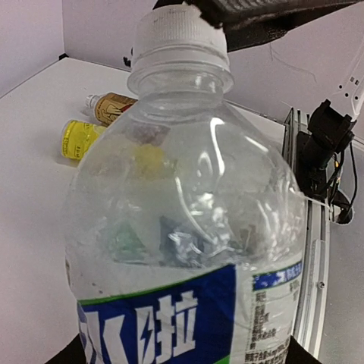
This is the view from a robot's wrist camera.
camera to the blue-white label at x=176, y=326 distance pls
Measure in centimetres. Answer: 4.4 centimetres
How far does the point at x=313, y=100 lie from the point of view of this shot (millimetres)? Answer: 592 millimetres
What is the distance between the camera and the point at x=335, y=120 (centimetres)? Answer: 39.3 centimetres
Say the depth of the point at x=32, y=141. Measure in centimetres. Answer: 46.1 centimetres
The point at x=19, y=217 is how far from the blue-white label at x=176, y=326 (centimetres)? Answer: 40.4 centimetres
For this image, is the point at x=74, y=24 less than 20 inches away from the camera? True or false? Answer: false
